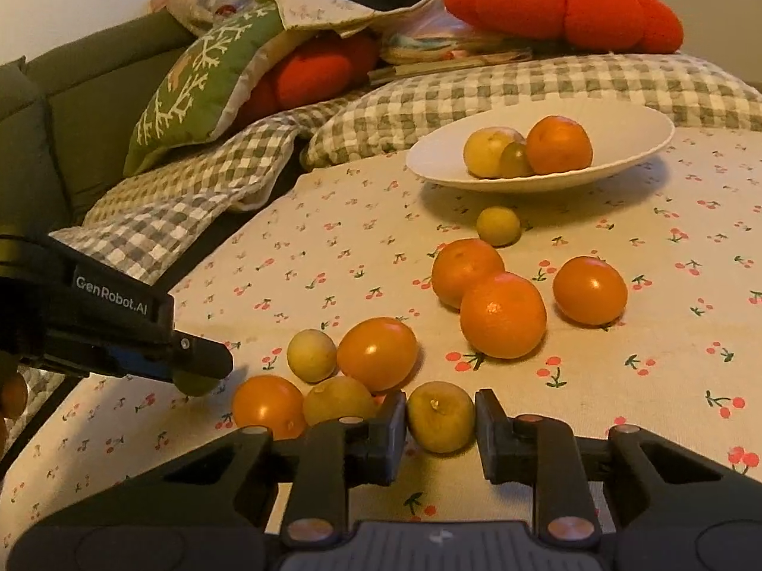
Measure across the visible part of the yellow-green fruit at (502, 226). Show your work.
Real size ~ 2.8 cm
Endpoints: (476, 226), (520, 226)
Size in the image = 520 - 476 = 44 px
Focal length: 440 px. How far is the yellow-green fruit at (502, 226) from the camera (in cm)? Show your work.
Distance from the camera = focal length * real size / size in the image = 440 * 2.8 / 44 = 28.0 cm
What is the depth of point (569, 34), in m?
0.487
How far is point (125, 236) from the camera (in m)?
0.353
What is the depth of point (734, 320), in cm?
17.6
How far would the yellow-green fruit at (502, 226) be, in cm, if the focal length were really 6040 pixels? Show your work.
Distance from the camera = focal length * real size / size in the image = 6040 * 2.8 / 44 = 384.4 cm
